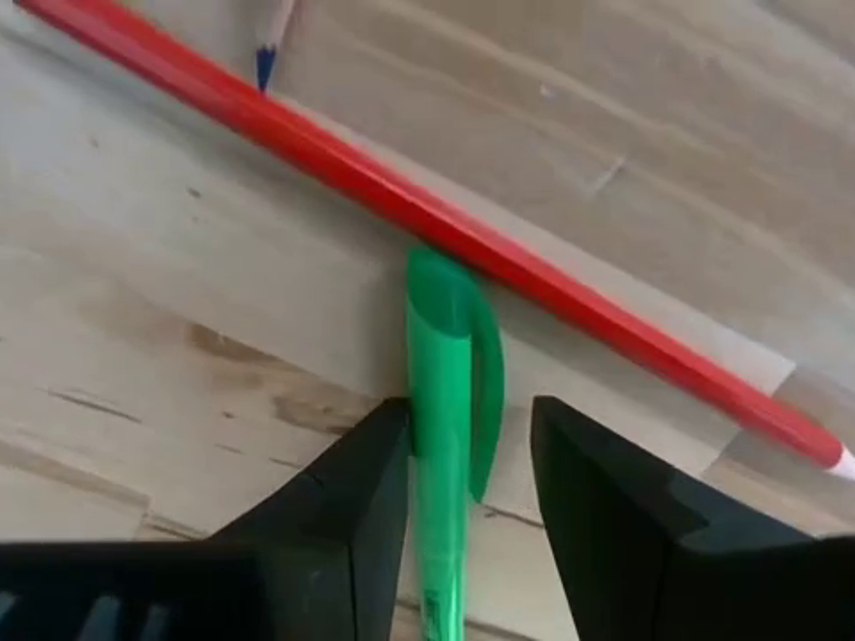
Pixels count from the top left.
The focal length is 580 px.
> Where does the red pencil at column 430, row 221 sit relative to the end effector, in its frame, along all three axes? Reply in plain English.
Travel 0.9 centimetres left, 3.7 centimetres up and 0.2 centimetres forward.
> In a straight line, how far is the green pen at column 447, row 428 from the fingertips? Reply in plain English.
Around 0.6 centimetres to the green pen at column 447, row 428.
